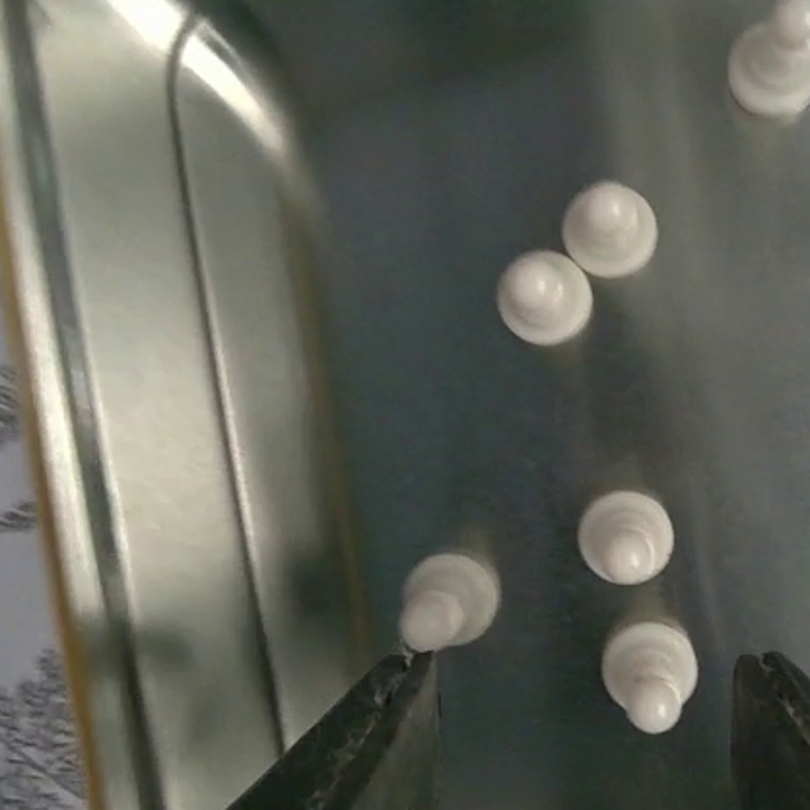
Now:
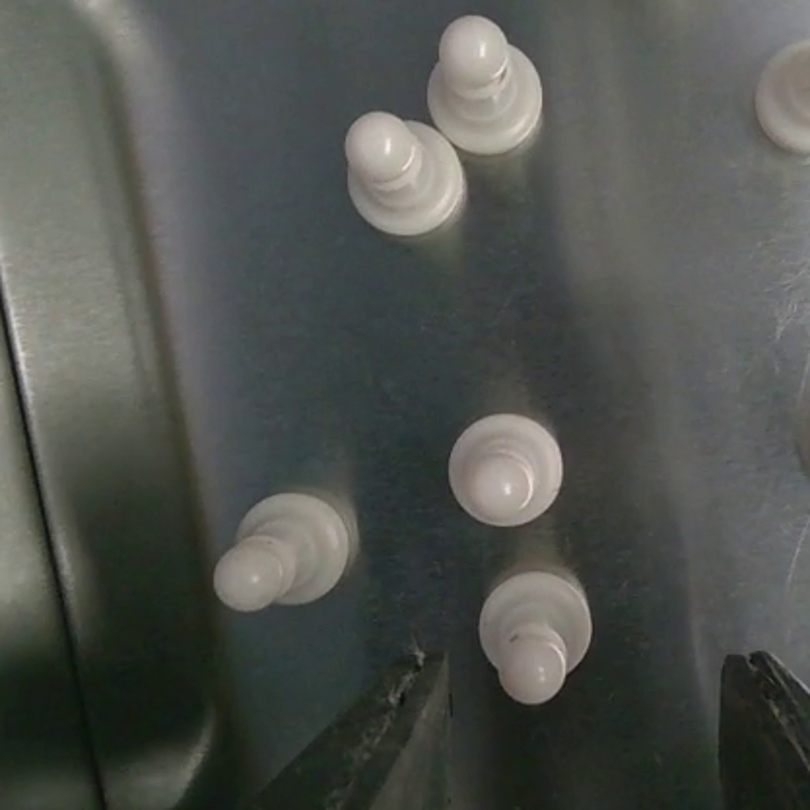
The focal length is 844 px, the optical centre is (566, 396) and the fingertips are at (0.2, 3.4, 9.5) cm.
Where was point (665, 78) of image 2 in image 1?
[757, 212]
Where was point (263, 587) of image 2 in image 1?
[438, 632]
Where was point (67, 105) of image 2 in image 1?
[265, 238]
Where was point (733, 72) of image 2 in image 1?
out of view
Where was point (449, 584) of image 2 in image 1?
[576, 629]
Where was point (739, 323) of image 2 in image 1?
out of view
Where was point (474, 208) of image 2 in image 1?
[598, 320]
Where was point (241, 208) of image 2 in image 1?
[407, 319]
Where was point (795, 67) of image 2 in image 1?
out of view
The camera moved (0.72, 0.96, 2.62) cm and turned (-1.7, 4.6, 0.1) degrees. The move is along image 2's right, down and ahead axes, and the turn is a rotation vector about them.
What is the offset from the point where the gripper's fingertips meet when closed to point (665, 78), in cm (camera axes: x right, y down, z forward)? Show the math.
In image 1: (757, 212)
Lens distortion: small
Corrected for the turn = (757, 212) rotated by (1.7, -4.6, -0.1) degrees = (688, 188)
Disparity in y = 188 − 78 = 110 px
Pixels from centre = 188 − 396 = -208 px
Depth = (focal length × move down − pixels from centre × move ahead) / disparity = (844 × 0.96 − (-208) × 2.62) / 110 = (810.24 − (-544.96)) / 110 = 1355.2 / 110 = 12.3 cm
Right of the camera = (x − centre x) × depth / focal length = (665 − 566) × 12.3 / 844 = 1.4 cm
Down from the camera = (y − centre y) × depth / focal length = (78 − 396) × 12.3 / 844 = -4.6 cm
Offset = (right, down, depth) − fingertips = (1.4, -4.6, 12.3) − (0.2, 3.4, 9.5) = (1.2, -8.0, 2.8) cm
Between the fingers? no
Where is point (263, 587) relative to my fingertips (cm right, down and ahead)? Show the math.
In image 1: (438, 632)
Lens distortion: small
Corrected for the turn = (438, 632) rotated by (1.7, -4.6, -0.1) degrees = (369, 609)
Disparity in x = 369 − 263 = 106 px
Pixels from centre = 369 − 566 = -197 px
Depth = (focal length × move right − pixels from centre × move ahead) / disparity = (844 × 0.72 − (-197) × 2.62) / 106 = (607.68 − (-516.14)) / 106 = 1123.82 / 106 = 10.6 cm
Right of the camera = (x − centre x) × depth / focal length = (263 − 566) × 10.6 / 844 = -3.8 cm
Down from the camera = (y − centre y) × depth / focal length = (587 − 396) × 10.6 / 844 = 2.4 cm
Offset = (right, down, depth) − fingertips = (-3.8, 2.4, 10.6) − (0.2, 3.4, 9.5) = (-4.0, -1.0, 1.1) cm
Between the fingers? maybe
